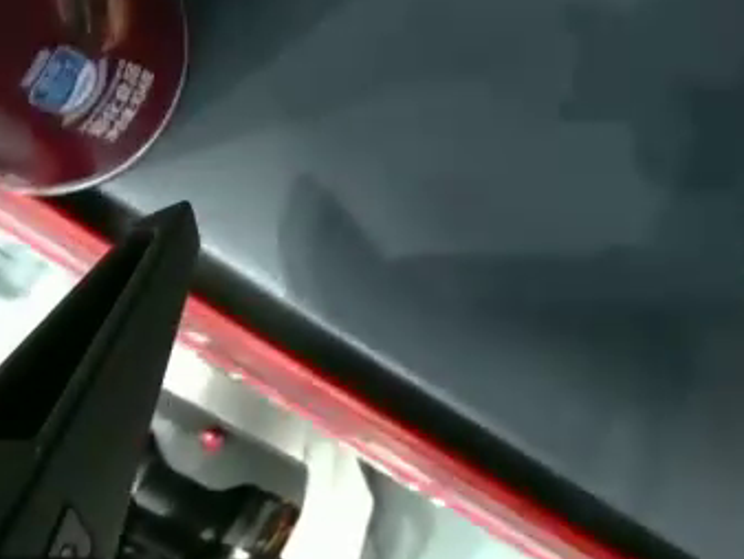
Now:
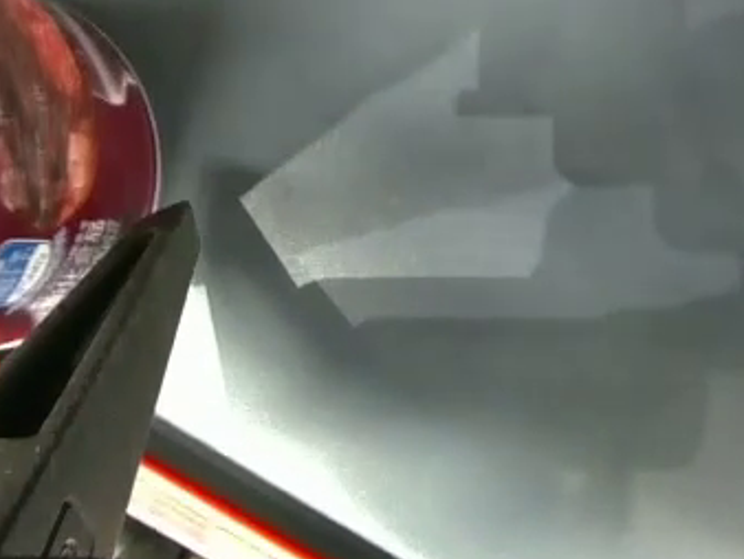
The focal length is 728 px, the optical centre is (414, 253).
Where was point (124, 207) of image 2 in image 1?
[157, 65]
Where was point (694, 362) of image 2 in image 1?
[629, 194]
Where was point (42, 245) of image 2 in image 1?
[89, 64]
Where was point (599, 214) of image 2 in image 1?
[546, 69]
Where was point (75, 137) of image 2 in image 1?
out of view
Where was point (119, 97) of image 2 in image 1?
out of view
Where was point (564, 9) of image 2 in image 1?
out of view
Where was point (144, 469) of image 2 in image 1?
hidden
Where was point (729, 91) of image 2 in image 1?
out of view
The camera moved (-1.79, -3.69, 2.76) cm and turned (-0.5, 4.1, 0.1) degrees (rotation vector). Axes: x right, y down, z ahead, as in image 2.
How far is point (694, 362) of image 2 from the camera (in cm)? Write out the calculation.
Same point in image 1: (629, 194)
Lens distortion: small
With the camera's turn undone = (629, 194) rotated by (0.5, -4.1, -0.1) degrees = (573, 188)
Parallax in y = 188 - 362 = -174 px
Pixels from centre = 188 - 253 = -65 px
Depth = (focal length * move down - pixels from centre * move ahead) / parallax = (728 * (-3.69) - (-65) * 2.76) / (-174) = (-2686.32 - (-179.4)) / (-174) = -2506.92 / (-174) = 14.4 cm
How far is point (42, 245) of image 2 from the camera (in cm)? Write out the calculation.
Same point in image 1: (89, 64)
Lens distortion: small
With the camera's turn undone = (89, 64) rotated by (0.5, -4.1, -0.1) degrees = (23, 51)
Parallax in y = 51 - 245 = -194 px
Pixels from centre = 51 - 253 = -202 px
Depth = (focal length * move down - pixels from centre * move ahead) / parallax = (728 * (-3.69) - (-202) * 2.76) / (-194) = (-2686.32 - (-557.52)) / (-194) = -2128.8 / (-194) = 11.0 cm
